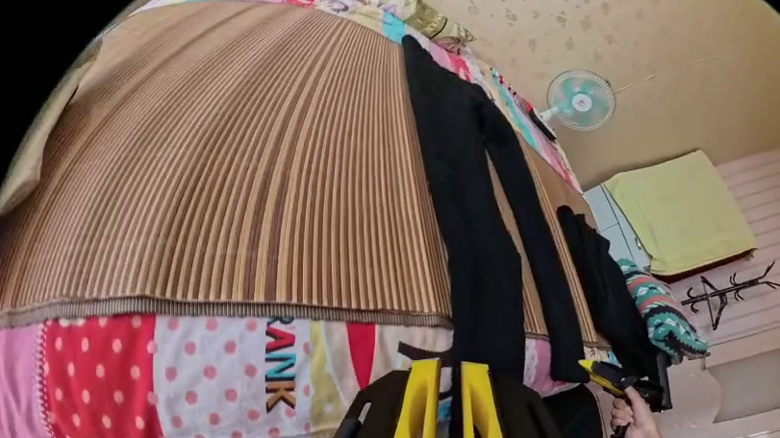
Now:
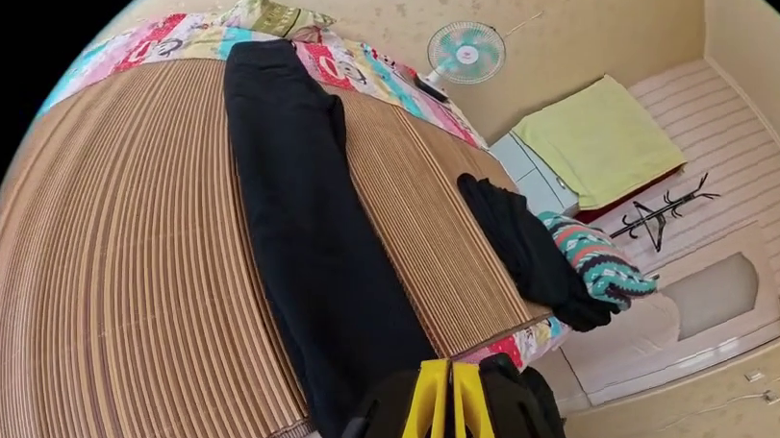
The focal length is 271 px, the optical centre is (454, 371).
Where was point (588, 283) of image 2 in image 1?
[650, 328]
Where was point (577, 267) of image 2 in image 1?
[643, 312]
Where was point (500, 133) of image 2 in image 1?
[593, 183]
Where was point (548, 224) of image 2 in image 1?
[625, 269]
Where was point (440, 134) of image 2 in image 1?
[546, 167]
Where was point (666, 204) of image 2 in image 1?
[731, 285]
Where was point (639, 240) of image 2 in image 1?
[698, 315]
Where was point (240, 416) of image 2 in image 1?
[390, 287]
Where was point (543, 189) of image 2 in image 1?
[621, 245]
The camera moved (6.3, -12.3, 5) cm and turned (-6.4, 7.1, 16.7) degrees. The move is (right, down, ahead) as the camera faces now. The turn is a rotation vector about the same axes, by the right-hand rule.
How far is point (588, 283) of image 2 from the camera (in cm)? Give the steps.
Match in image 1: (650, 328)
Lens distortion: too large to triangulate
Depth by eye ≈ 70.4 cm
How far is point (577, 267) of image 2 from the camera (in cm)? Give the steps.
Match in image 1: (643, 312)
Lens distortion: too large to triangulate
Depth by eye ≈ 72.4 cm
